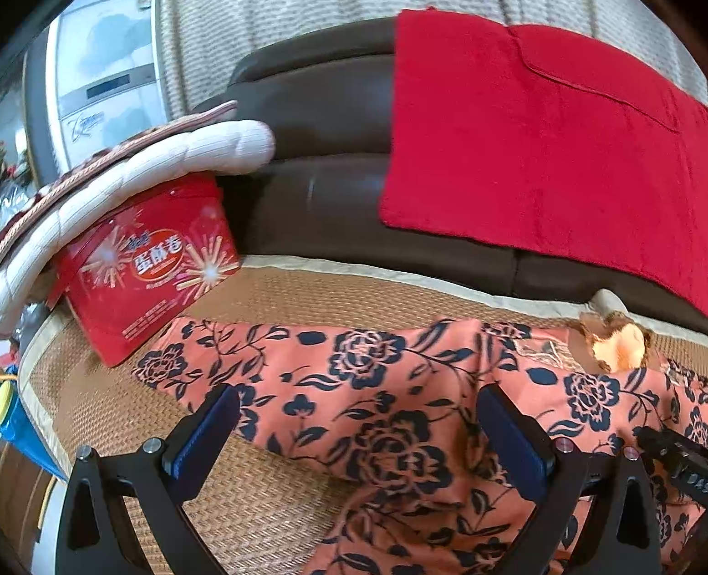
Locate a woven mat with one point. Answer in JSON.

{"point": [276, 302]}

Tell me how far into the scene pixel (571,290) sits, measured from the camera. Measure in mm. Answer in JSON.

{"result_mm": 350}

